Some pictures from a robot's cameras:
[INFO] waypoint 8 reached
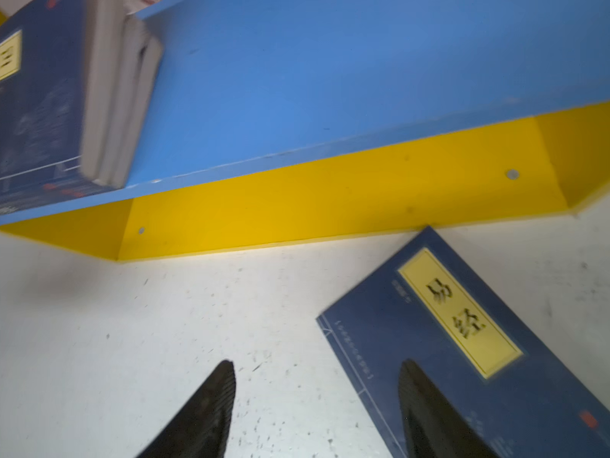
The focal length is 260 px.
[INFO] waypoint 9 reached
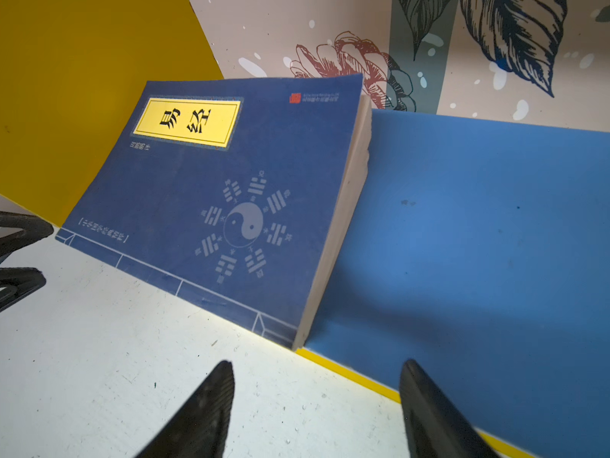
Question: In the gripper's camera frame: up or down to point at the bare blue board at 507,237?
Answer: Up

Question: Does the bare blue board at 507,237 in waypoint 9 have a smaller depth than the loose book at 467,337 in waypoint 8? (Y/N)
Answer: Y

